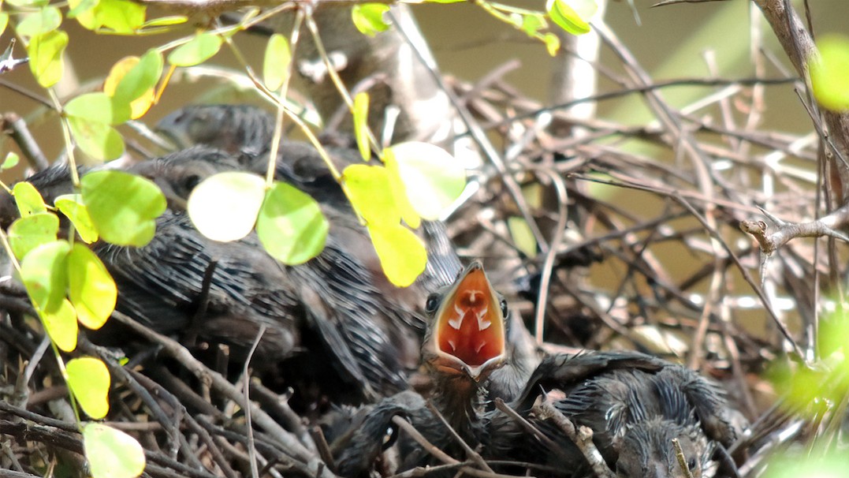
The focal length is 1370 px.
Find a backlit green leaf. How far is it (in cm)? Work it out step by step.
Position in the image: (122, 206)
Endpoints: (82, 176), (153, 229)
Apparent span = sqrt((153 - 82)^2 + (229 - 176)^2) = 89 px
Actual span ≈ 2.6 cm
Distance from the camera = focal length * actual span / apparent span = 1370 * 2.6 / 89 = 40.0 cm
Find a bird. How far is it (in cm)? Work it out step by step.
Position in the image: (623, 424)
Endpoints: (493, 415), (733, 442)
Apparent span = sqrt((733 - 493)^2 + (442 - 415)^2) = 242 px
Actual span ≈ 11.3 cm
Distance from the camera = focal length * actual span / apparent span = 1370 * 11.3 / 242 = 64.0 cm
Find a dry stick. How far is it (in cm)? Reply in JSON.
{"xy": [263, 423], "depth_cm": 65.4}
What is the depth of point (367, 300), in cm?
74.6
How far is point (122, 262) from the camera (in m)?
0.68
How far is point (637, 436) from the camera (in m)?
0.60
